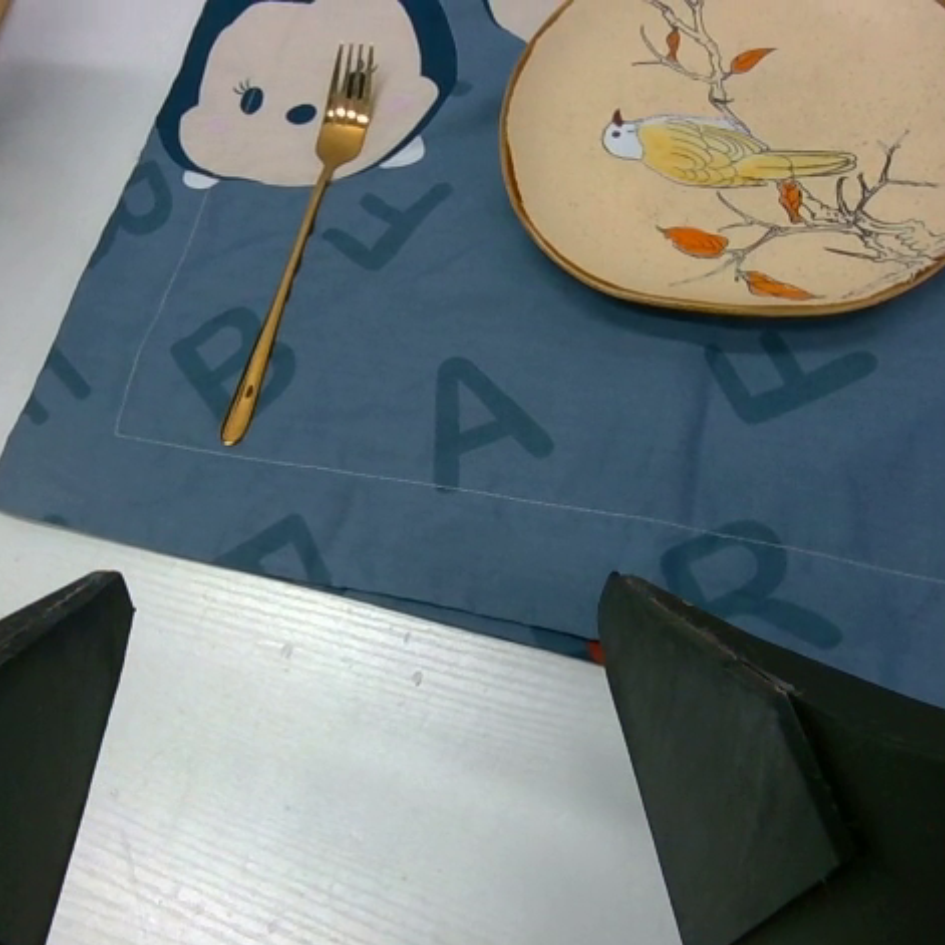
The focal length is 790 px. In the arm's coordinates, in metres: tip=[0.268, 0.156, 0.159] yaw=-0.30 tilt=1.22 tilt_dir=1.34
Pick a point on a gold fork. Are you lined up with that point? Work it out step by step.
Gold fork: pixel (350, 101)
Going straight down, the gripper lands at: (442, 682)
Gap right in the image ~ -0.035 m
Gap up in the image ~ 0.283 m
Image right, in the arm's axes = (cos(yaw), sin(yaw)) = (cos(-0.30), sin(-0.30)) = (0.955, -0.296)
Image up, in the arm's axes = (-sin(yaw), cos(yaw)) = (0.296, 0.955)
Move = gap right * image right + gap up * image up = -0.035 * (0.955, -0.296) + 0.283 * (0.296, 0.955) = (0.050, 0.281) m
Target = tip + move = (0.268, 0.156) + (0.050, 0.281) = (0.318, 0.437) m
Distance to move = sqrt(0.050**2 + 0.281**2) = 0.285 m
Lined up (within 0.02 m)? 0.285 >= 0.02, so no
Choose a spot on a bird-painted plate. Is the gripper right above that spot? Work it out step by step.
Bird-painted plate: pixel (715, 155)
Going straight down, the gripper lands at: (442, 682)
Gap right in the image ~ 0.127 m
Gap up in the image ~ 0.218 m
Image right, in the arm's axes = (cos(yaw), sin(yaw)) = (cos(-0.30), sin(-0.30)) = (0.955, -0.296)
Image up, in the arm's axes = (-sin(yaw), cos(yaw)) = (0.296, 0.955)
Move = gap right * image right + gap up * image up = 0.127 * (0.955, -0.296) + 0.218 * (0.296, 0.955) = (0.186, 0.171) m
Target = tip + move = (0.268, 0.156) + (0.186, 0.171) = (0.454, 0.327) m
Distance to move = sqrt(0.186**2 + 0.171**2) = 0.253 m
Lined up (within 0.02 m)? 0.253 >= 0.02, so no
